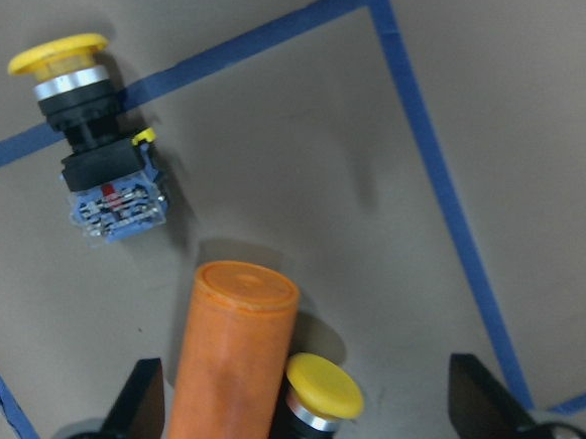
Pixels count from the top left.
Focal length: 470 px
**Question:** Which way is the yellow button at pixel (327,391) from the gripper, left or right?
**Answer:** Right.

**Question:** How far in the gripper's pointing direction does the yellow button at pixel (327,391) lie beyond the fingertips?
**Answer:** 0.047m.

